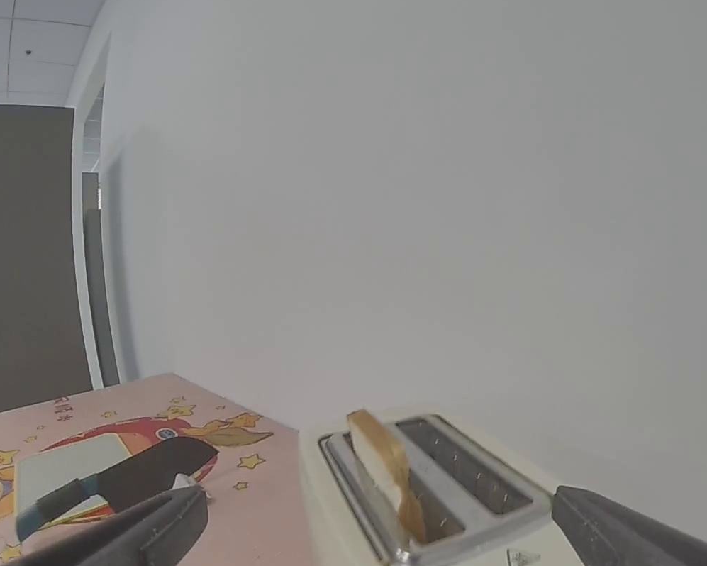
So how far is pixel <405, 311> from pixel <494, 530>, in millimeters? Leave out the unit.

314

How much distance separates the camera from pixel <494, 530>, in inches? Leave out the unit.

5.3

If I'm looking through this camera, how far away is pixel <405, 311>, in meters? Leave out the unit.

0.440

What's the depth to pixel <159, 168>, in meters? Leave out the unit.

0.989

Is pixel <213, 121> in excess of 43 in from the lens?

no

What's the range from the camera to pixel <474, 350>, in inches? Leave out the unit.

14.9

